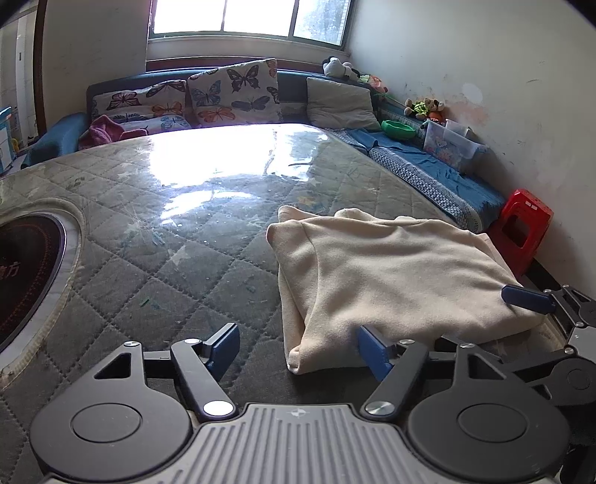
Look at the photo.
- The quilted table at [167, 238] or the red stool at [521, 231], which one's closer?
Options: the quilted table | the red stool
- the quilted table
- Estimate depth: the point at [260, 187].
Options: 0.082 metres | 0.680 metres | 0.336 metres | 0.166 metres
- 0.336 metres
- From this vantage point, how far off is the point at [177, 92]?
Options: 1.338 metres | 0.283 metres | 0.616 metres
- 1.338 metres
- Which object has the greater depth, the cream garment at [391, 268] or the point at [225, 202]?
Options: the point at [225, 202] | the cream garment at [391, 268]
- the point at [225, 202]
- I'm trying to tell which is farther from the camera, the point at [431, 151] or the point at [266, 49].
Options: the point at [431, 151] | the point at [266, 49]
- the point at [266, 49]
